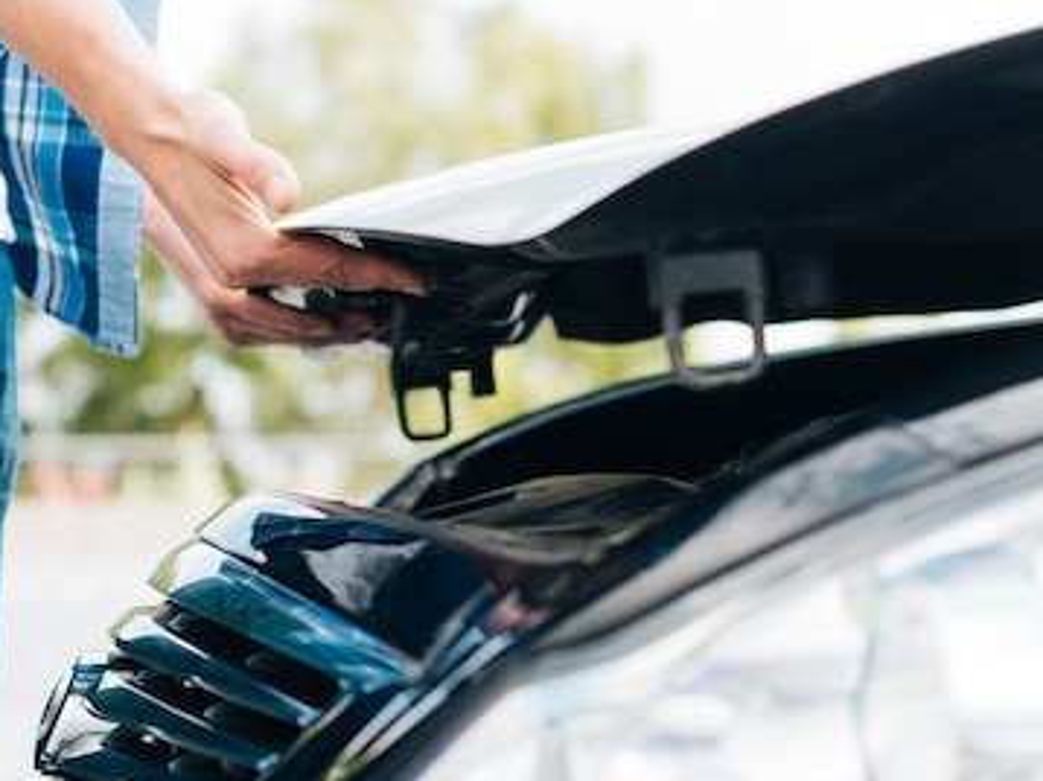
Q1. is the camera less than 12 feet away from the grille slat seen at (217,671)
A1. Yes

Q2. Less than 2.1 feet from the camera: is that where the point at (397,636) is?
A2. No

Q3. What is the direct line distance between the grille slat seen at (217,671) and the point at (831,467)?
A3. 1.2 feet

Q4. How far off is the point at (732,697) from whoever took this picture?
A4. 4.6 feet

